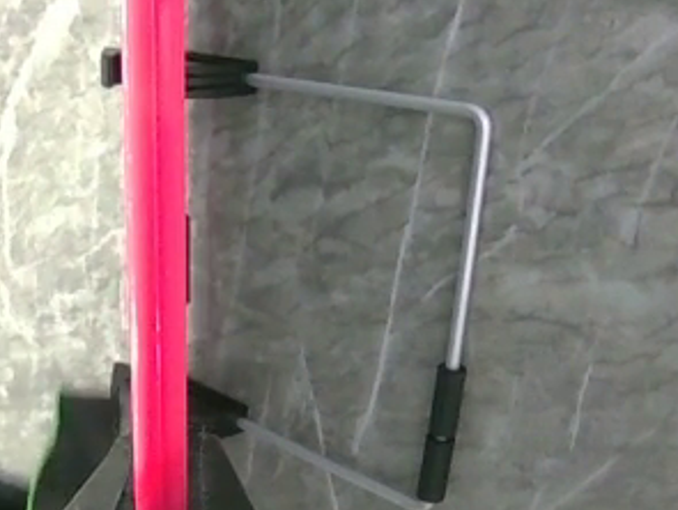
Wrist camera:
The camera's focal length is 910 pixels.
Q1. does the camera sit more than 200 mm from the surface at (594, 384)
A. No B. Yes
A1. B. Yes

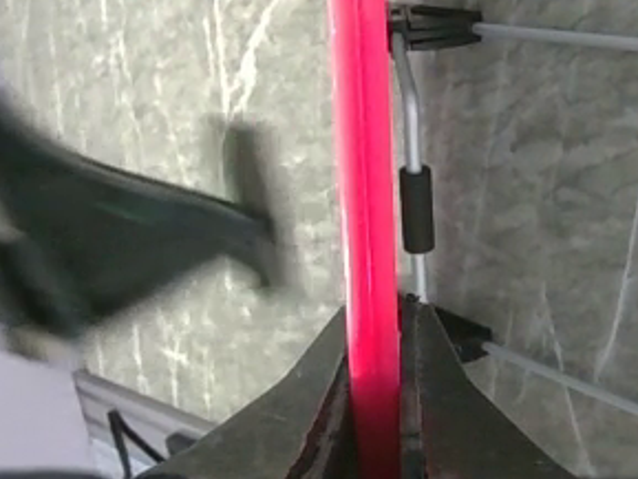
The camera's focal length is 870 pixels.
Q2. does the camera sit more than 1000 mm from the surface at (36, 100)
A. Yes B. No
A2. B. No

